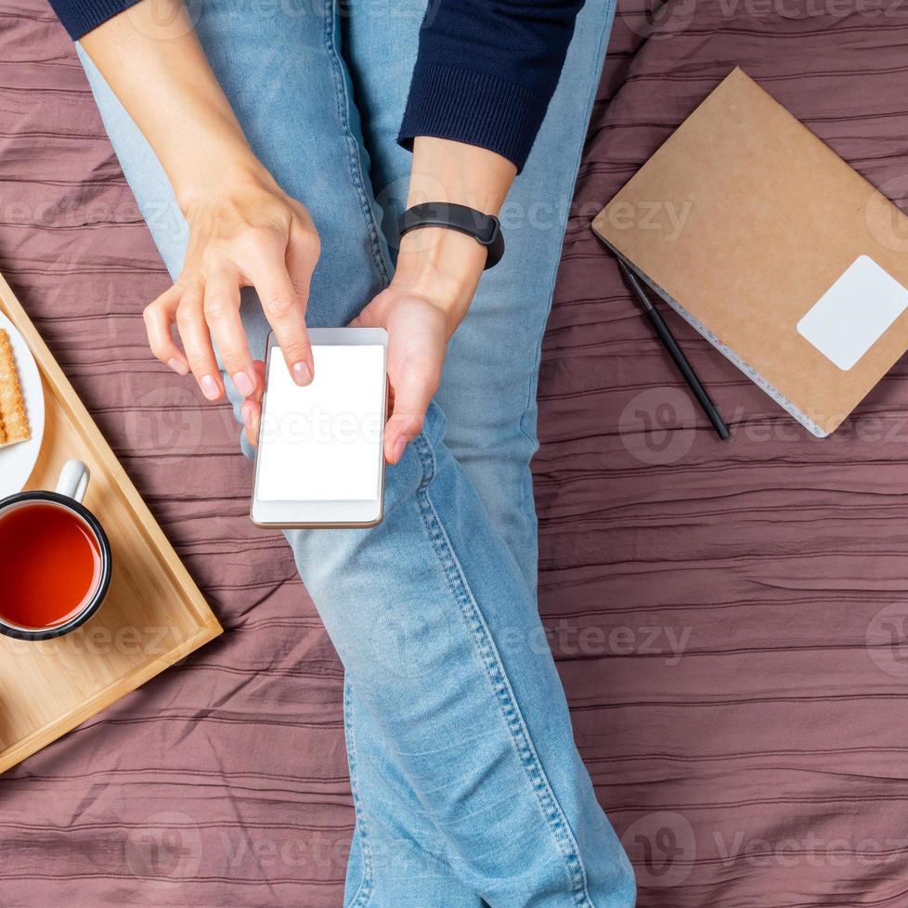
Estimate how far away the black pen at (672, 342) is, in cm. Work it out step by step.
Edges: (619, 258), (727, 439)
True size parallel to the image plane ≈ 21.6 cm
Apparent size = √((727 - 619)² + (439 - 258)²) = 211 px
Focal length ≈ 870 px
Distance = focal length · true size / apparent size = 870 · 21.6 / 211 = 89.1 cm
